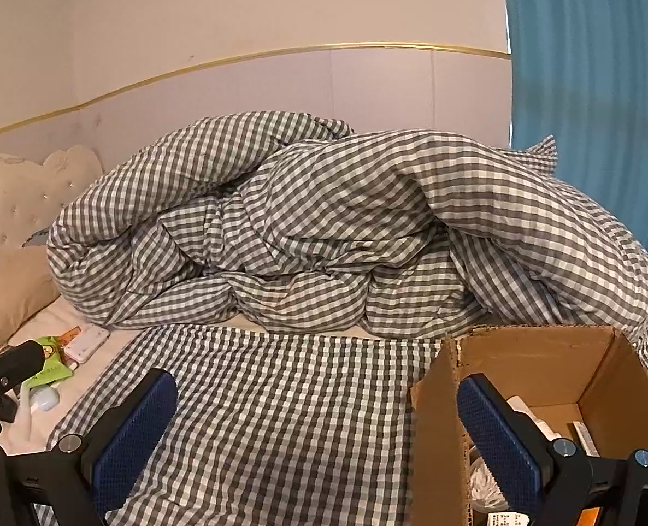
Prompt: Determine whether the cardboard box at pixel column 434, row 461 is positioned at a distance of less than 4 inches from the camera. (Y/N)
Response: N

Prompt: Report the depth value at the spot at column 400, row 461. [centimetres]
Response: It's about 35.7 centimetres away.

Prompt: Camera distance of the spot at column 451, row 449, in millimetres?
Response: Roughly 244 millimetres.

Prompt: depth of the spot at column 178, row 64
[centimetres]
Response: About 120.4 centimetres.

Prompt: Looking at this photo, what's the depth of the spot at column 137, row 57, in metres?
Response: That's 1.190 metres.

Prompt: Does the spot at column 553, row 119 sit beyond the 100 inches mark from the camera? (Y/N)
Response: N

